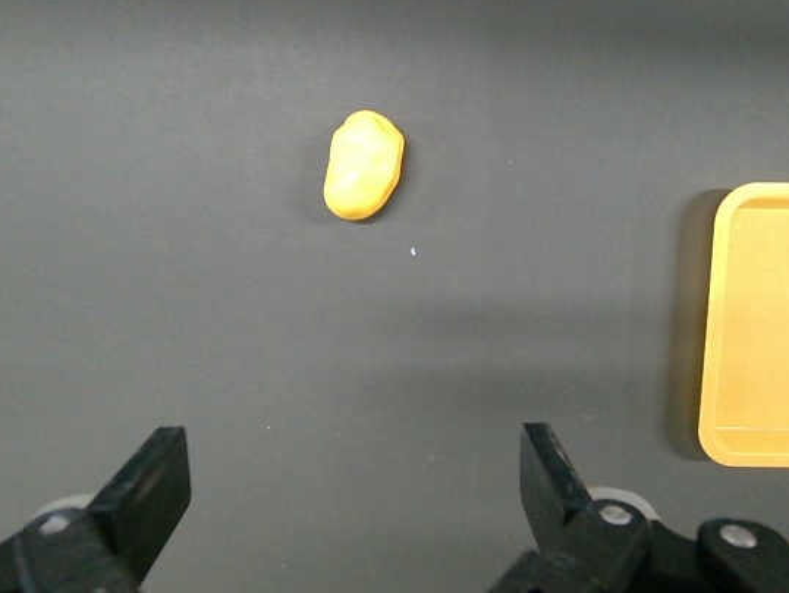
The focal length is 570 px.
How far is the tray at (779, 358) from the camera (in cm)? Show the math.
Real span ≈ 26.3 cm
Edges: (778, 184), (778, 466)
Span in pixels = 466 - 184 = 282 px
Distance from the camera = focal length * real span / span in pixels = 570 * 26.3 / 282 = 53.2 cm
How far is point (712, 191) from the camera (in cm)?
52.0
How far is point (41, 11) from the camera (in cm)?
50.0
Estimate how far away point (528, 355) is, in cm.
53.6
